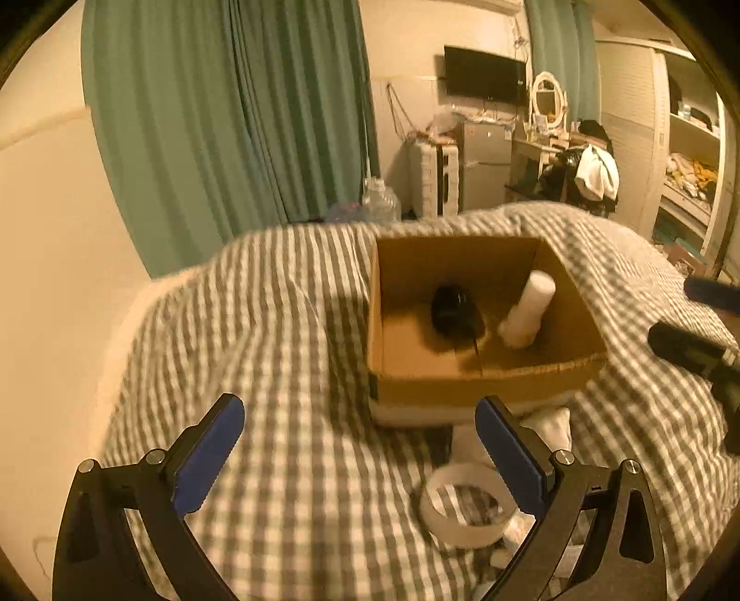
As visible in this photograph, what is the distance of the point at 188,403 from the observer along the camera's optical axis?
0.25 metres

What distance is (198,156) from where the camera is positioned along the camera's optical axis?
3.163 ft

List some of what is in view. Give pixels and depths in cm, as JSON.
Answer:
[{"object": "white cylindrical bottle", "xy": [530, 308], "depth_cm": 26.1}, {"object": "open brown cardboard box", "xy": [490, 379], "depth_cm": 18.3}, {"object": "grey-and-white checked bedspread", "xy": [287, 324], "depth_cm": 29.2}]

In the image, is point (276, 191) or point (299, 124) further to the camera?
point (276, 191)

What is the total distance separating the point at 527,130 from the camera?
1536 millimetres

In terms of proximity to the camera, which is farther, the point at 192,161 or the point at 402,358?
the point at 192,161

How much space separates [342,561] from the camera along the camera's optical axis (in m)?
0.13

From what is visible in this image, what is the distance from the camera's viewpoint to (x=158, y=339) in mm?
315

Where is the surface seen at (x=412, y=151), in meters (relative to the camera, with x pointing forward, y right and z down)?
(1.680, 0.361, -1.125)

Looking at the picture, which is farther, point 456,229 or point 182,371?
point 456,229

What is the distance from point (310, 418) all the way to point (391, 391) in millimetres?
69

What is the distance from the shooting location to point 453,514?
0.632 feet

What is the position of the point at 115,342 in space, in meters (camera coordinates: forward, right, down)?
(0.457, -0.542, 0.058)

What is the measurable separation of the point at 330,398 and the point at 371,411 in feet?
0.12

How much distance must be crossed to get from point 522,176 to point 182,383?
2.27m

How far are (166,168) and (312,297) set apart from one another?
911 millimetres

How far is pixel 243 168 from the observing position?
4.825 ft

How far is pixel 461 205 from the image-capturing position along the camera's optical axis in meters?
1.78
